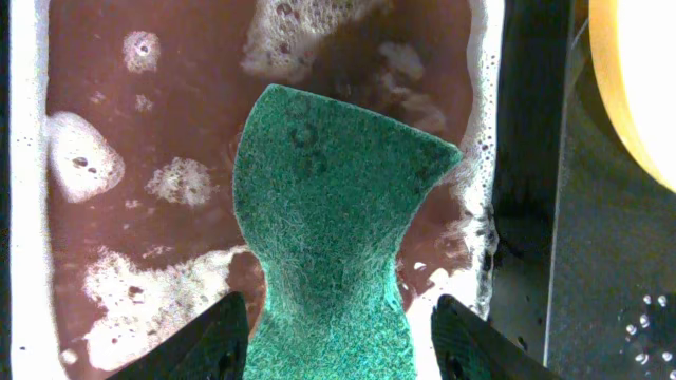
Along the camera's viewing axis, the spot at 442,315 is 8.8 cm out.
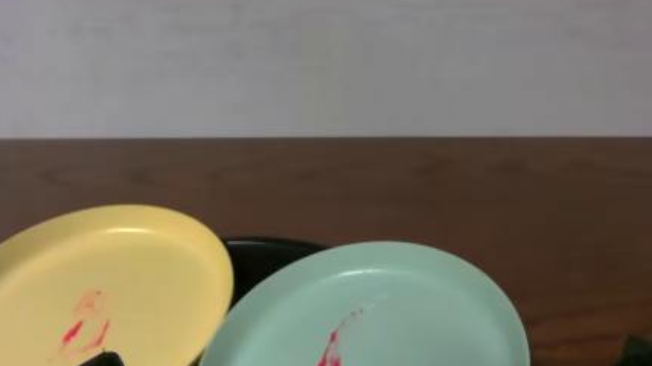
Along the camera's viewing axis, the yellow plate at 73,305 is 33.6 cm out.
